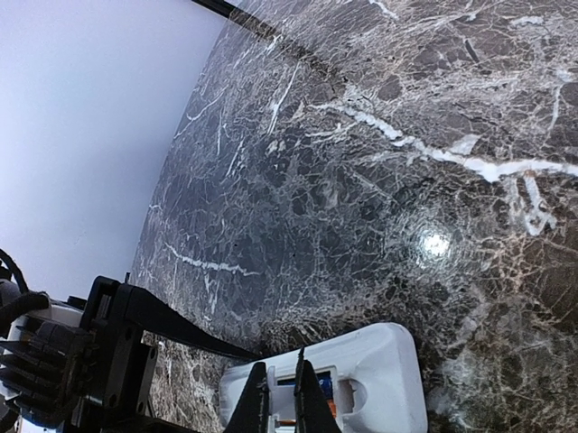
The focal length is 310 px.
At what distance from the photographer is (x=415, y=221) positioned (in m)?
0.117

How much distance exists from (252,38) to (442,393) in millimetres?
454

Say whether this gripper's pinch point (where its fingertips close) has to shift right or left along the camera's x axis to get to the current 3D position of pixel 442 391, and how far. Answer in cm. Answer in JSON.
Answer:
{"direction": "right", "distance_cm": 5.5}

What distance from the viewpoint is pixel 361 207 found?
14.4 cm

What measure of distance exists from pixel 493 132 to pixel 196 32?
2.531 ft

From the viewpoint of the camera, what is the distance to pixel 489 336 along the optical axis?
0.078 m

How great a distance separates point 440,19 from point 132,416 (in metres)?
0.291

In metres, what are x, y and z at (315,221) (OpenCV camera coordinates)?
(0.019, 0.002, 0.169)

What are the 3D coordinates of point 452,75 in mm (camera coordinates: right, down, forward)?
(78, -64, 116)

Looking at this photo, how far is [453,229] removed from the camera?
0.101 m

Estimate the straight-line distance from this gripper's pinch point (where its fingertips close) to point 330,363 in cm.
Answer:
3.5

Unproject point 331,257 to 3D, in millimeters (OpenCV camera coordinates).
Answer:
(25, 20, 151)

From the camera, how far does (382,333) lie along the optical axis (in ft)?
0.359

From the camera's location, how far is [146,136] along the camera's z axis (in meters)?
0.656

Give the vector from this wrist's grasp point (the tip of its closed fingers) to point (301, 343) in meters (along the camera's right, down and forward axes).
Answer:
(0.010, 0.013, 0.056)

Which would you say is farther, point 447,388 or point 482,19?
point 482,19

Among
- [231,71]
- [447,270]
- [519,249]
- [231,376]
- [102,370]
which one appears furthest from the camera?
[231,71]

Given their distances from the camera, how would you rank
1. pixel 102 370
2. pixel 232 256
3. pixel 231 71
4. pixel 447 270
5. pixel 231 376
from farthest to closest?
pixel 231 71, pixel 232 256, pixel 231 376, pixel 102 370, pixel 447 270

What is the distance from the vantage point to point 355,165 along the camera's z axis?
15.5 centimetres

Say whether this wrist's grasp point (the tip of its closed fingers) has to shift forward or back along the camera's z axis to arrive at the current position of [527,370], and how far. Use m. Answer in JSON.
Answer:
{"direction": "back", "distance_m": 0.029}

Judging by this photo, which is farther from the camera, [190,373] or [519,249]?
[190,373]

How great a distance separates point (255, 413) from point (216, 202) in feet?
0.830

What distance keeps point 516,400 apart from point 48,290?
2.773 feet

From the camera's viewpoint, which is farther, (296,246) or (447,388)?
(296,246)

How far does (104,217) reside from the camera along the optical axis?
64.2 centimetres

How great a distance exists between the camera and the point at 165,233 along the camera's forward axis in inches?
17.67

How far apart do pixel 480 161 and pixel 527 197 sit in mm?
25
